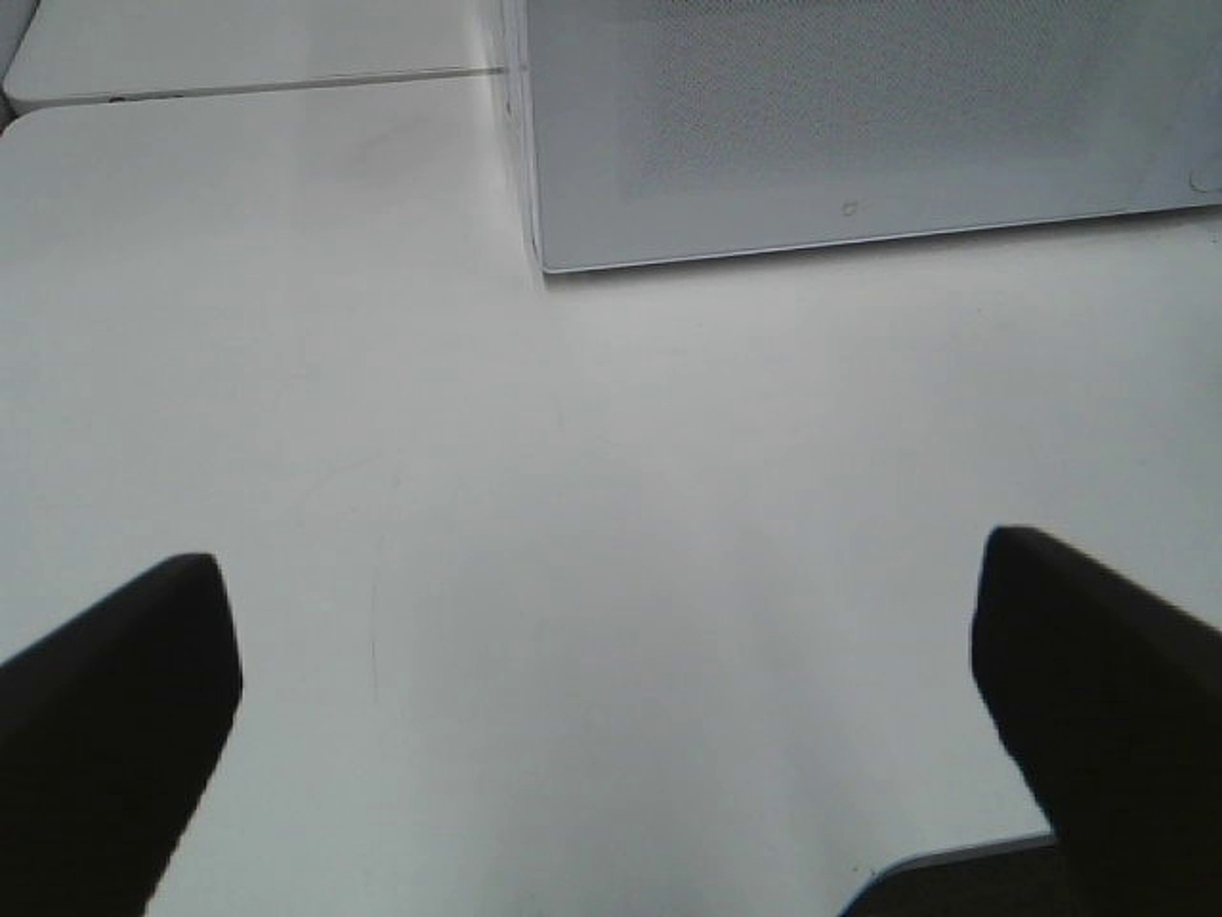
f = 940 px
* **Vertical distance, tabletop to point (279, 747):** 0 mm.
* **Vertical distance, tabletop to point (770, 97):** 113 mm.
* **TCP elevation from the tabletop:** 249 mm.
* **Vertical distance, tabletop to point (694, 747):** 0 mm.
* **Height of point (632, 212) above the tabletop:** 55 mm.
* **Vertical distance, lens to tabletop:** 361 mm.
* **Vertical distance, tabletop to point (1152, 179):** 33 mm.
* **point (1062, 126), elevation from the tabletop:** 75 mm.
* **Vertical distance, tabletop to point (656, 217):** 50 mm.
